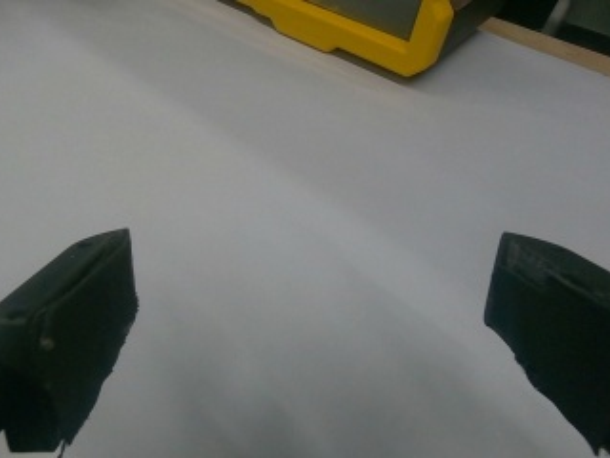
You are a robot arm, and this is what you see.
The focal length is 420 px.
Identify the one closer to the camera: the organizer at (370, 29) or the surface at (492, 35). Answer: the organizer at (370, 29)
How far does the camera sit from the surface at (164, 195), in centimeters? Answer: 20.3 cm
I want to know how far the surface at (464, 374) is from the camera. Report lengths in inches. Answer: 6.4 in
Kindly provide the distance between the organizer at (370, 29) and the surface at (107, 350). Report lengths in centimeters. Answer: 28.8 cm
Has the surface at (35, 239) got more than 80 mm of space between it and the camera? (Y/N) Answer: Y
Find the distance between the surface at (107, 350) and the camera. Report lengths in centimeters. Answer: 7.6 cm
